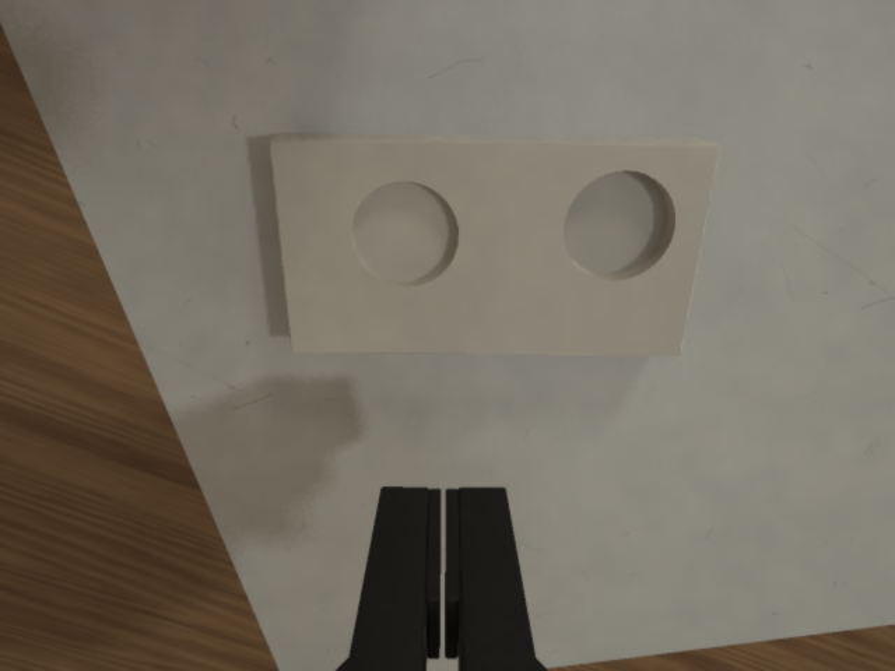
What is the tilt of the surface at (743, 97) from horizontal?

roughly 0°

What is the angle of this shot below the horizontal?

roughly 66°

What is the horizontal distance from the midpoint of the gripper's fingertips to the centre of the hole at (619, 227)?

roughly 0.064 m

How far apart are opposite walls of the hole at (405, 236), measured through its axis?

roughly 0.025 m

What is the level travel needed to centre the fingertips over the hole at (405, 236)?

roughly 0.048 m

